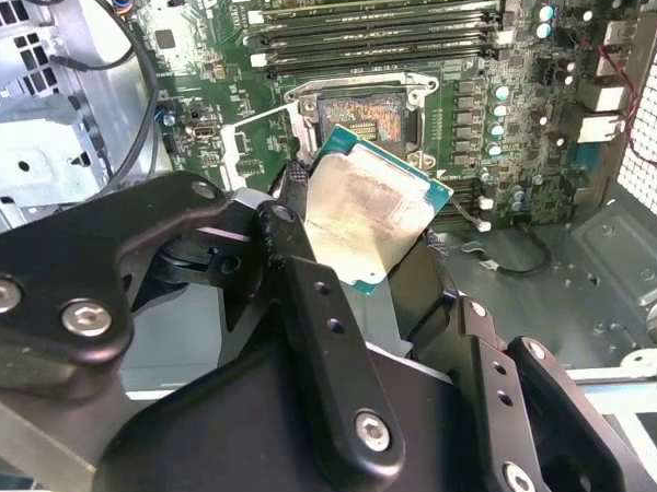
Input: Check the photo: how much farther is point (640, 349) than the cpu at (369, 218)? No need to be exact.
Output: 3 inches
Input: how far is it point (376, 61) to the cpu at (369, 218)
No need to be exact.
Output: 7 inches
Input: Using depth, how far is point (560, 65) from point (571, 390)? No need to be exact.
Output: 10 inches
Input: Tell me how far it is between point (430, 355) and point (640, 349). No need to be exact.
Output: 7 inches
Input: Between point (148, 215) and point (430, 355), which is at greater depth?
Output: Point (430, 355)
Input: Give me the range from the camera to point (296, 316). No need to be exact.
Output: 3 inches
